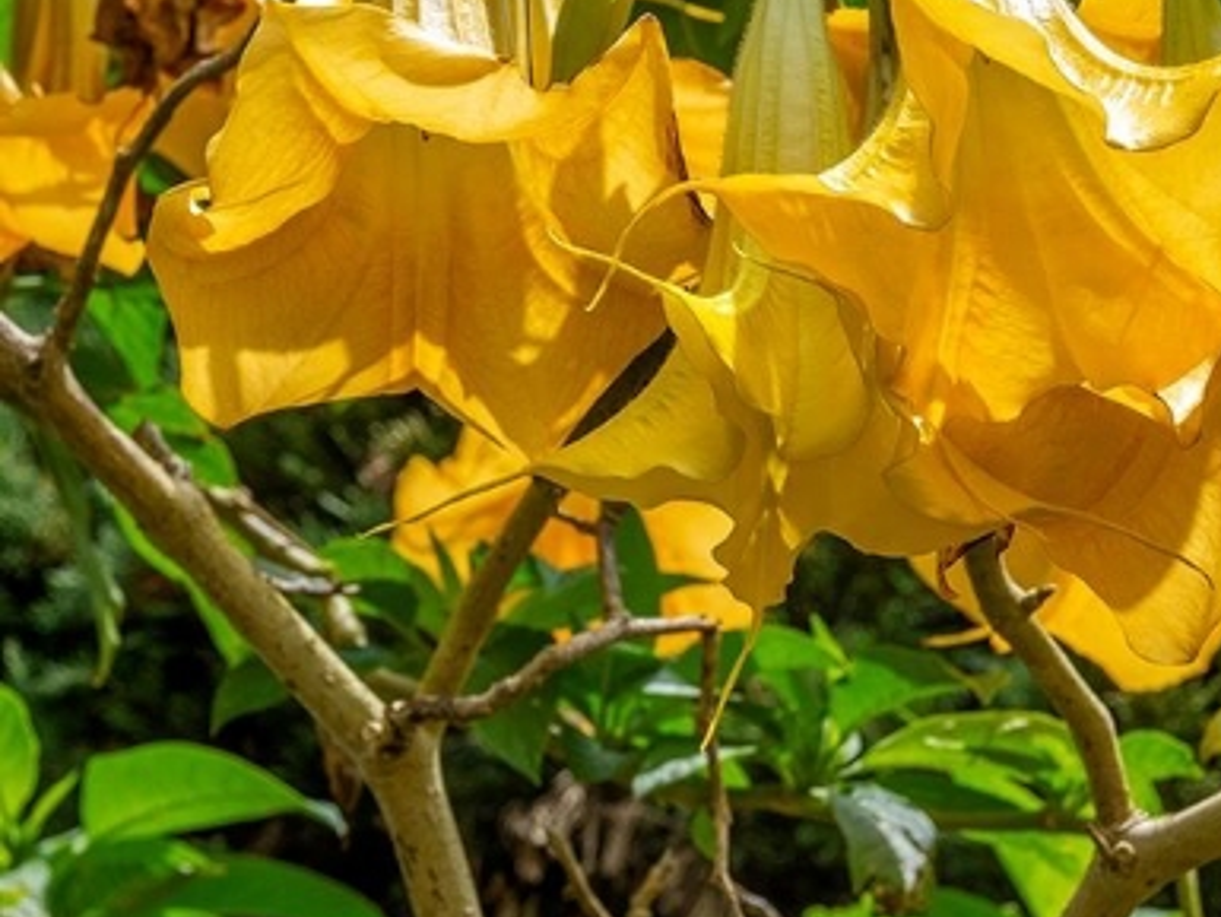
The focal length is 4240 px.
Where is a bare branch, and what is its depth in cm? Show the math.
Position in the image: (1054, 683)
Edges: (975, 544), (1130, 820)
Span in pixels = sqrt((1130 - 975)^2 + (820 - 544)^2) = 317 px
Actual span ≈ 10.0 cm
Distance = focal length * actual span / span in pixels = 4240 * 10.0 / 317 = 133.8 cm
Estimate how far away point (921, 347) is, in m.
0.98
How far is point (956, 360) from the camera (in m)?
0.98
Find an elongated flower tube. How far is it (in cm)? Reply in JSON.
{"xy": [1038, 163], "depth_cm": 97.5}
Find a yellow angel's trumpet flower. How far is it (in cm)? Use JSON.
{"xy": [423, 198], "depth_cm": 107.2}
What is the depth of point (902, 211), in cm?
96.7
